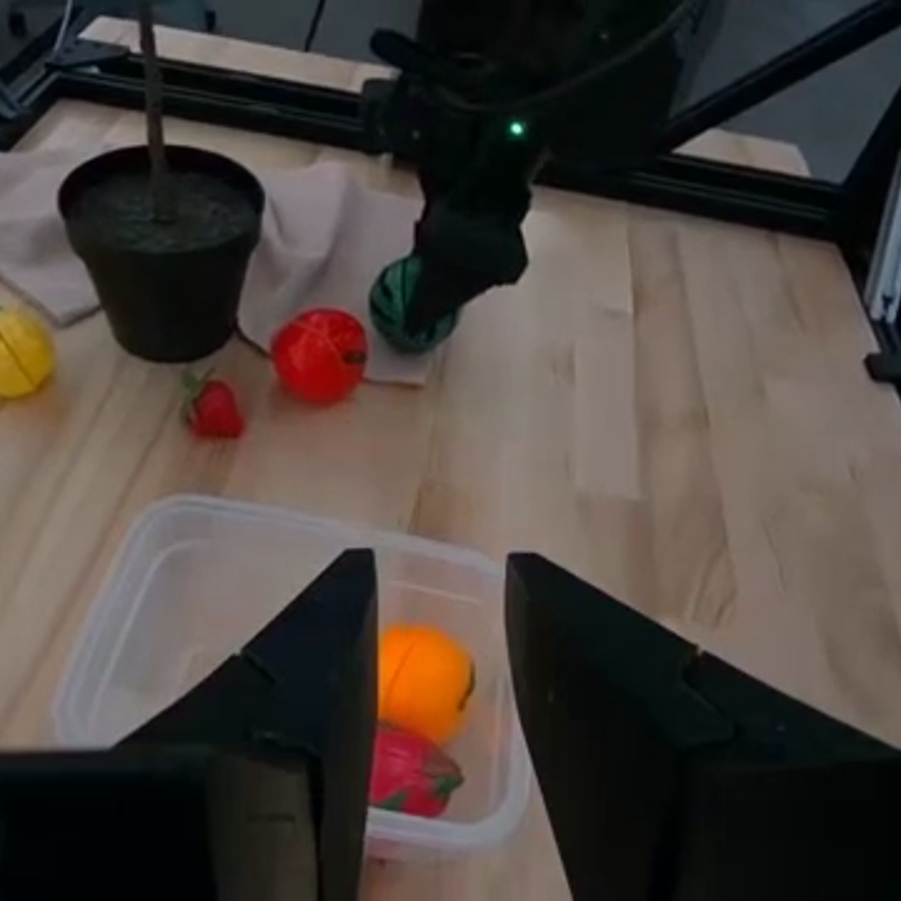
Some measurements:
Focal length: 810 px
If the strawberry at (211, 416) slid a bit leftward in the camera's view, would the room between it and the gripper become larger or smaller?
Larger
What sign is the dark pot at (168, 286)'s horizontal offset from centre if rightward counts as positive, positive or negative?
Negative
